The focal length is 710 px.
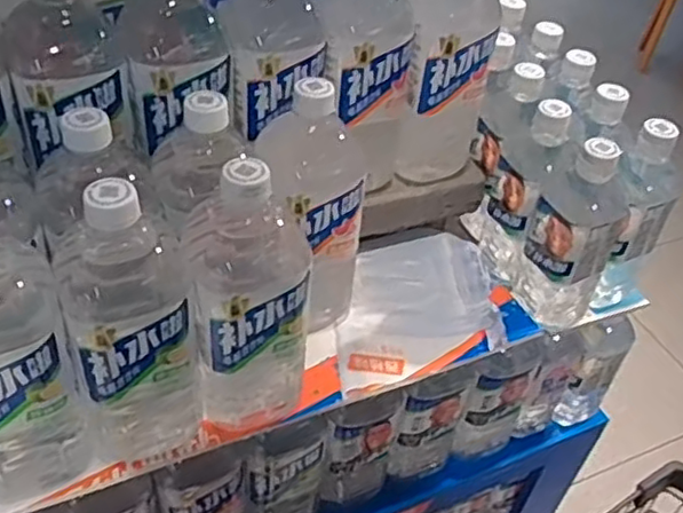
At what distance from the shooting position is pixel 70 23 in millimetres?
522

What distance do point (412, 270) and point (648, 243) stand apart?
0.226 m

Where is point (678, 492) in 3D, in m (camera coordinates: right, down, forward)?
(0.463, 0.324, 0.976)

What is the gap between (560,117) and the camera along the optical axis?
0.626m

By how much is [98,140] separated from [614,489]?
58.60 inches

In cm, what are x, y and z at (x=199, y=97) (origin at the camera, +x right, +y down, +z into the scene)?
(-9.7, -10.9, 48.8)

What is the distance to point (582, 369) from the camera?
0.791 metres

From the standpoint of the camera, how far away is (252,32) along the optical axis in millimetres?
557

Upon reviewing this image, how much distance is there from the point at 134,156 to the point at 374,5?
234 millimetres

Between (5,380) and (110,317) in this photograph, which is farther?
(110,317)

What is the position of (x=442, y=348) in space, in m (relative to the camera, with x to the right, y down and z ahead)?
(0.090, 0.083, 0.639)

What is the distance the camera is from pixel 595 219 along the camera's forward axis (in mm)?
654

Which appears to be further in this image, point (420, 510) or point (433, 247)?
point (420, 510)

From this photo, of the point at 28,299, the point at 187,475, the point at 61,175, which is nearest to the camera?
the point at 28,299

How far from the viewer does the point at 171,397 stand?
1.752 ft

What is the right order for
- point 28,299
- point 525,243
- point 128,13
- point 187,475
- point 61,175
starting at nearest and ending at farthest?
point 28,299, point 61,175, point 128,13, point 187,475, point 525,243

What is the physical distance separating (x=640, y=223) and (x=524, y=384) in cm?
21.0

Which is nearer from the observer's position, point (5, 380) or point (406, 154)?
point (5, 380)

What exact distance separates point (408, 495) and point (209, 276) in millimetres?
449

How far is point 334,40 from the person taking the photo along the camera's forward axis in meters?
0.570

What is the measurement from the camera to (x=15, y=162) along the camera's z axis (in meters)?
0.518

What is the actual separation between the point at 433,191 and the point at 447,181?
0.075 feet

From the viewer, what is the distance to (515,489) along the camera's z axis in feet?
3.170
